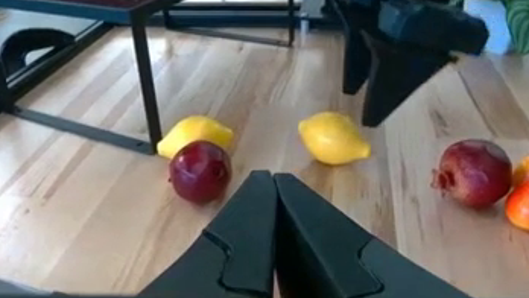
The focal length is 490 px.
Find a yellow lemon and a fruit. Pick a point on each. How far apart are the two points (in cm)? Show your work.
Yellow lemon: at (338, 146), depth ≈ 40.7 cm
Fruit: at (473, 174), depth ≈ 34.6 cm
Difference across the image ≈ 8.4 cm
Depth difference = 40.7 - 34.6 = 6.1 cm
Distance = √(difference across the image² + depth difference²) = √(8.4² + 6.1²) = 10.4 cm
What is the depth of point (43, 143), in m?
0.487
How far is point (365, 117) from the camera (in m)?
0.359
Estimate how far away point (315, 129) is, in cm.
41.6
